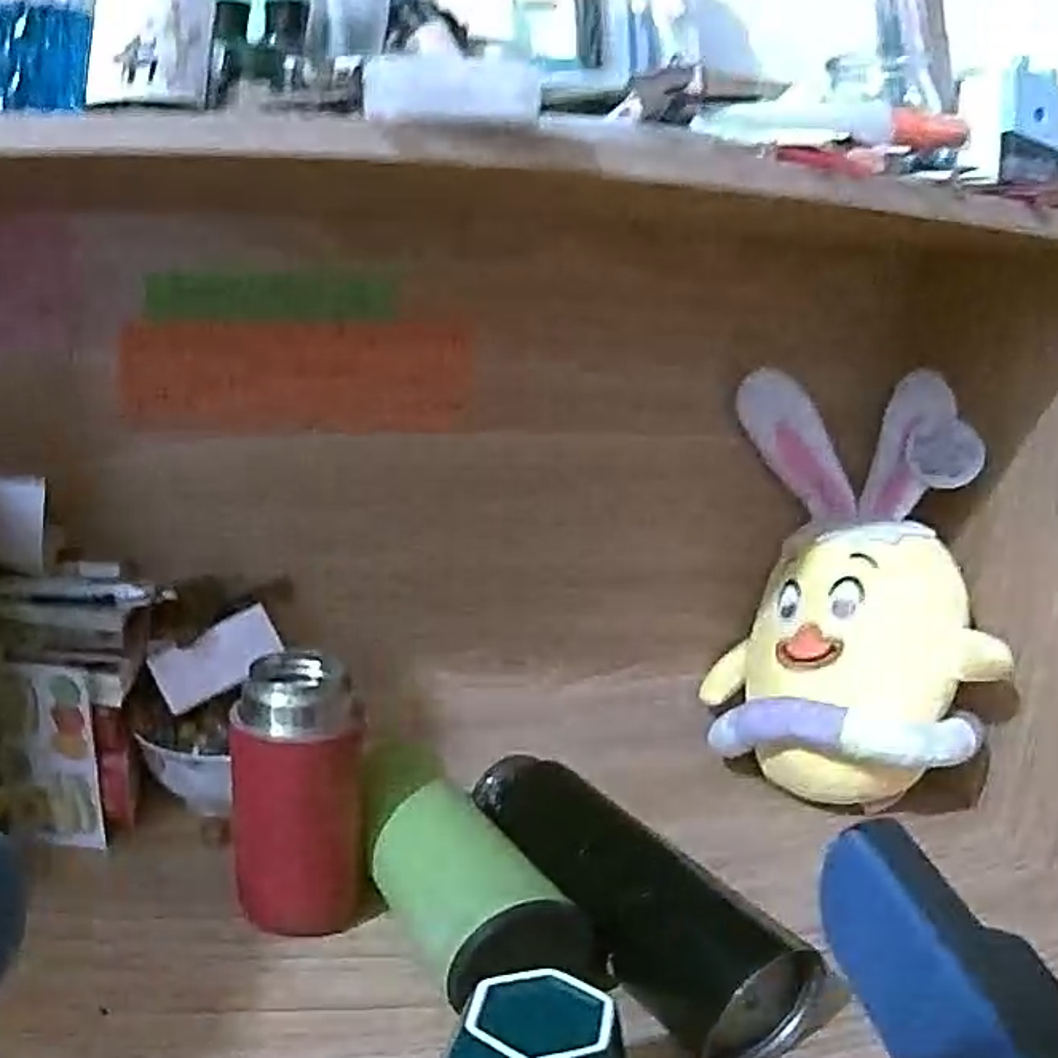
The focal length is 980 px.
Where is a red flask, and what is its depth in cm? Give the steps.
Pixel: (294, 798)
Opposite edges: (232, 794), (363, 794)
Apparent span = 363 - 232 = 131 px
Real span ≈ 5.9 cm
Distance from the camera = focal length * real span / apparent span = 980 * 5.9 / 131 = 44.1 cm
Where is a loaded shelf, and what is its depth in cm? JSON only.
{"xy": [347, 152], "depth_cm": 34.3}
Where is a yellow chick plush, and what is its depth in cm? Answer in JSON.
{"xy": [857, 671], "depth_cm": 52.3}
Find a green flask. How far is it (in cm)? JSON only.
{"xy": [474, 878], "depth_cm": 39.0}
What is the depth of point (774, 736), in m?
0.54
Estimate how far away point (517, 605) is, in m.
0.64
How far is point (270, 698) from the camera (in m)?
0.41
